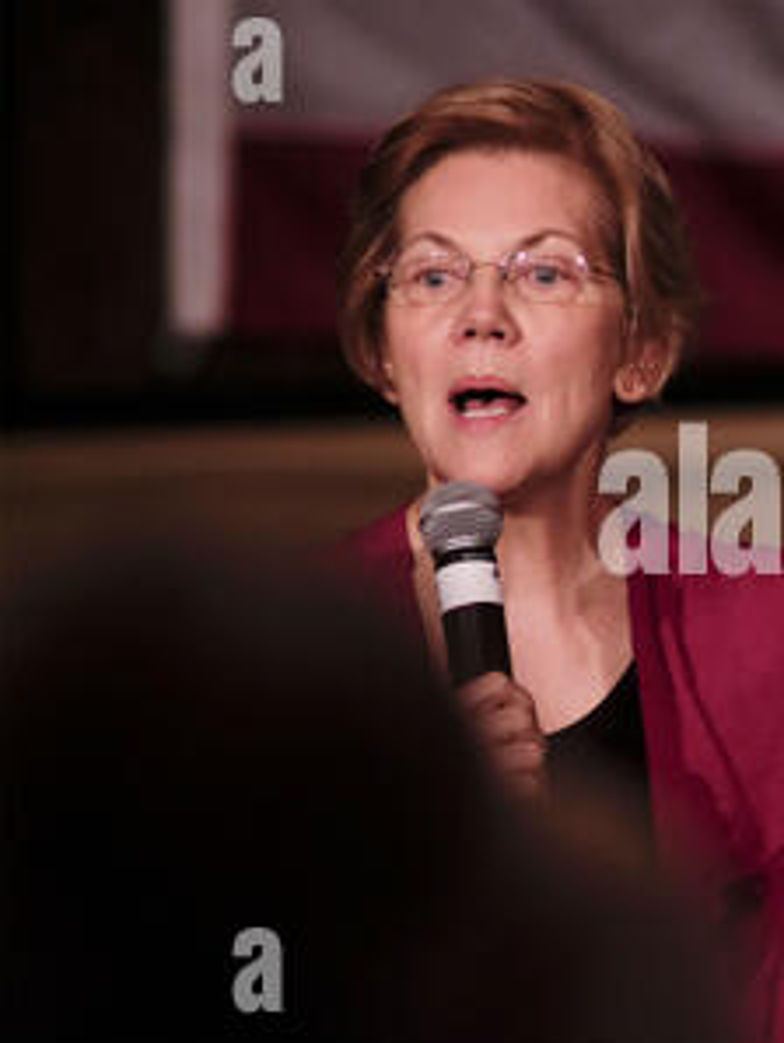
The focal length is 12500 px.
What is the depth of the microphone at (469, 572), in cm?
729.8
